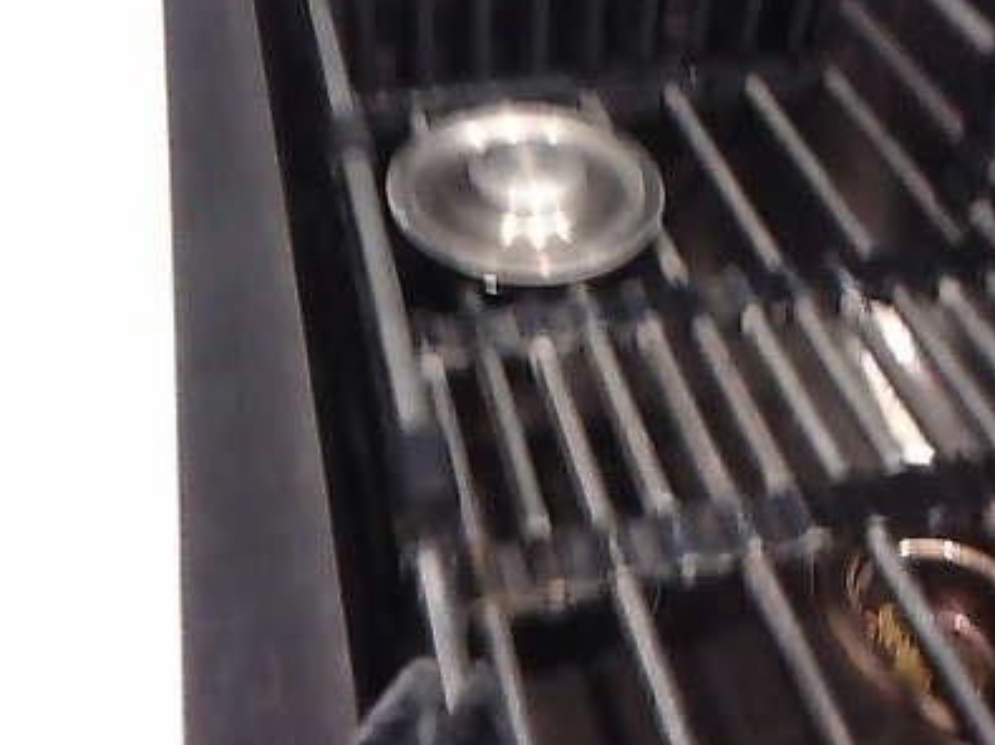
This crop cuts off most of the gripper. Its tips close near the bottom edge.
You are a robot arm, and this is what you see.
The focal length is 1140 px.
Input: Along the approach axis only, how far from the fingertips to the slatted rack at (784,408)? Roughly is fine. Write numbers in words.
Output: nineteen centimetres
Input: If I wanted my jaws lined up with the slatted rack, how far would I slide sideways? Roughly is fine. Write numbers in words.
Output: right by seven centimetres
